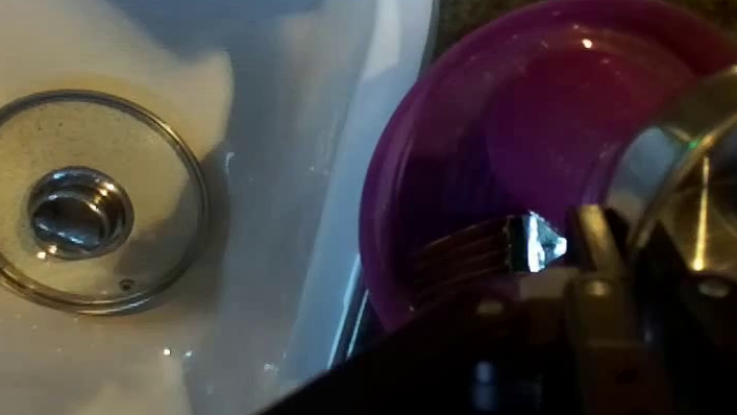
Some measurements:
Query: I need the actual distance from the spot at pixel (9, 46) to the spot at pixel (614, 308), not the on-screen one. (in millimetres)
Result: Close to 477 millimetres.
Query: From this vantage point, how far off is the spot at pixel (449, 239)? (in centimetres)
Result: Looks like 32 centimetres.
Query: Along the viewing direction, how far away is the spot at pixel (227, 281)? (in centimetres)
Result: It's roughly 56 centimetres from the lens.
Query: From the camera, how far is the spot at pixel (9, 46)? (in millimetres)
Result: Roughly 503 millimetres.
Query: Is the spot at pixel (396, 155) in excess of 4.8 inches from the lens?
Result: yes
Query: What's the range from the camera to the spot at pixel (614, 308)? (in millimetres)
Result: 119 millimetres or so.
